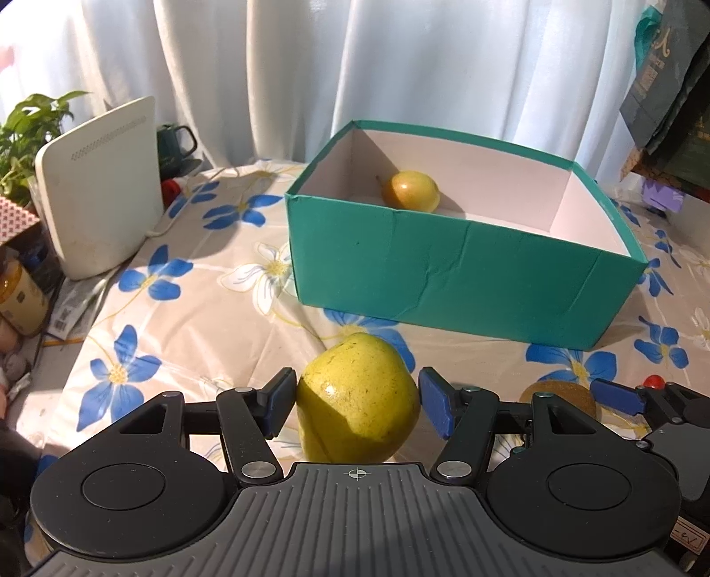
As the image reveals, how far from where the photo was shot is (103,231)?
306 mm

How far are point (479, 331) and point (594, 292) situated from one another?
104mm

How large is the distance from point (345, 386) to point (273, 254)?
0.779ft

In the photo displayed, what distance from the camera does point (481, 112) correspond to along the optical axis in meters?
0.502

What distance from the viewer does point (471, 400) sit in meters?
0.092

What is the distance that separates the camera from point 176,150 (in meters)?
0.485

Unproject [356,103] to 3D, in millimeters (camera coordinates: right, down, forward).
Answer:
(2, -304, 471)

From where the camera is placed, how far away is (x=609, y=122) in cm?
45.9

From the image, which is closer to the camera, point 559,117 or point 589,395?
point 589,395

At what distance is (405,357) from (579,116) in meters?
0.593

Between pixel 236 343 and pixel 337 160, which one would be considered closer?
pixel 236 343

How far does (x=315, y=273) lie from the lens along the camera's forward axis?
26.2 centimetres

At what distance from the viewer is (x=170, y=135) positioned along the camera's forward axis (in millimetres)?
459

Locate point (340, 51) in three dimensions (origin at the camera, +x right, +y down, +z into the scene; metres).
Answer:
(-0.023, -0.372, 0.412)

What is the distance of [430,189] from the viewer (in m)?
0.354

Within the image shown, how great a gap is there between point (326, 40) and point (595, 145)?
0.563m

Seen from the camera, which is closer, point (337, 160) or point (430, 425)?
point (430, 425)

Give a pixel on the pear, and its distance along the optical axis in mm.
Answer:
[358, 400], 121 mm
